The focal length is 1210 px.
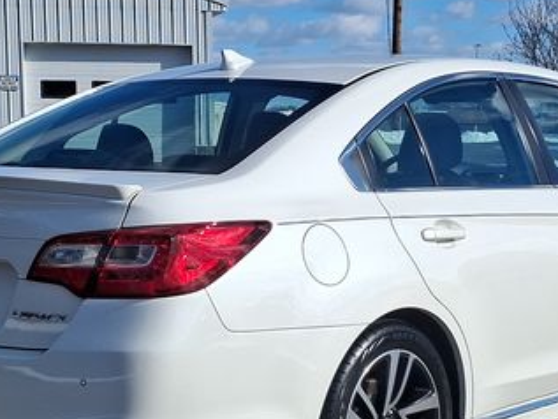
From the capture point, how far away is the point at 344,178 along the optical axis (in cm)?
389

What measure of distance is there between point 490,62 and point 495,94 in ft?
0.70

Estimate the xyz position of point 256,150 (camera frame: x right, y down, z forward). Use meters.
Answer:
(-0.07, -0.19, 3.87)

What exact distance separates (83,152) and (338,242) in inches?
41.6

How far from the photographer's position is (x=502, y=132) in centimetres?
472

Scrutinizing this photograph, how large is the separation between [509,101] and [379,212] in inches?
46.0

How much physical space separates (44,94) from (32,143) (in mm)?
24791

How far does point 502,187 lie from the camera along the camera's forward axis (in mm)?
4508

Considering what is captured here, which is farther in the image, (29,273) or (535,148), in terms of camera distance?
(535,148)

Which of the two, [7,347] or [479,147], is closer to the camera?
[7,347]

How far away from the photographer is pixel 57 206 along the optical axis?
11.5 ft

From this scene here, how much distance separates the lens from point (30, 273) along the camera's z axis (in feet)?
11.3

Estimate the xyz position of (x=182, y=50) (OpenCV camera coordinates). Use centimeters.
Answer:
(-230, -378, 2903)

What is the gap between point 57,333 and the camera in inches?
133

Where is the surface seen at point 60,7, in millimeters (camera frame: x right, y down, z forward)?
(-5031, -4641, 28190)

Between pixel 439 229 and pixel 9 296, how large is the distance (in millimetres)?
1445

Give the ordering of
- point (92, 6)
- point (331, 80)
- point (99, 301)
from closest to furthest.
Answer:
point (99, 301), point (331, 80), point (92, 6)

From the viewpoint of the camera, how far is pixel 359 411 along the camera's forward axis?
150 inches

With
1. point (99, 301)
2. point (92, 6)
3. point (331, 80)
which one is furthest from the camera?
point (92, 6)

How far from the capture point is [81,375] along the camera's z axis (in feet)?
10.9

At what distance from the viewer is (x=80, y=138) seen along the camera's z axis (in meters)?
4.38

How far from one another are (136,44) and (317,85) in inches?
979

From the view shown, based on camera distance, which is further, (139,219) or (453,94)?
(453,94)
